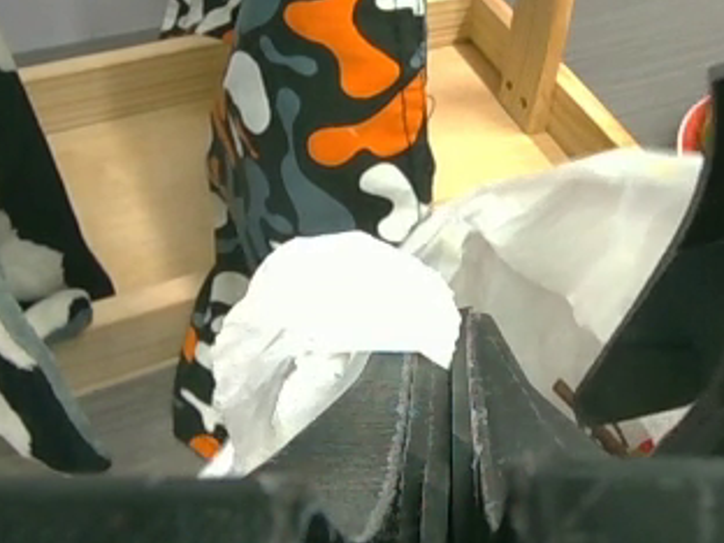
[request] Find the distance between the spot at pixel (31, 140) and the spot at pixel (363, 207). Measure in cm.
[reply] Close to 18.7 centimetres.
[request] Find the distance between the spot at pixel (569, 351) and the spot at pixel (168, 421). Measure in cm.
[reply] Close to 23.1 centimetres.
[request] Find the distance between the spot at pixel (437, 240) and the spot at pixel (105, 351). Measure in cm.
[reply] Close to 23.4 centimetres.
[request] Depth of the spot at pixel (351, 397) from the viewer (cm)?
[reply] 10.6 centimetres.
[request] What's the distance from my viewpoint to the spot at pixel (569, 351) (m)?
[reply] 0.374 metres.
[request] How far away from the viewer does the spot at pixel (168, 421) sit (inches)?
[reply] About 19.7 inches from the camera.
